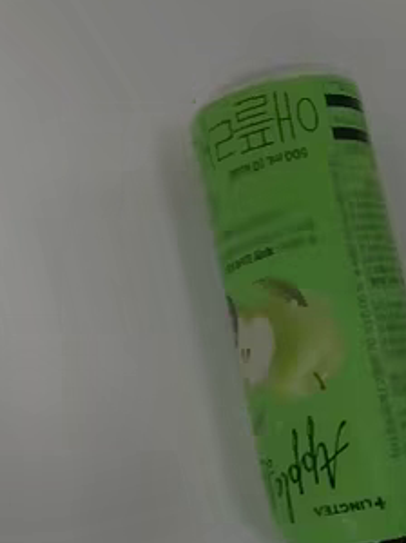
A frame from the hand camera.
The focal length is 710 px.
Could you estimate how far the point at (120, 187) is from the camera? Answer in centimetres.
30.5 centimetres
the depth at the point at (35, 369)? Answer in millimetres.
287 millimetres
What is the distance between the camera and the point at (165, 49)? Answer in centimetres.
32.0 centimetres
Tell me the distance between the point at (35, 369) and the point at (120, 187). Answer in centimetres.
8.4 centimetres
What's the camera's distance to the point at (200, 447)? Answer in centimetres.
28.1 centimetres
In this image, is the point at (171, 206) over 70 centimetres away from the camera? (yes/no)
no
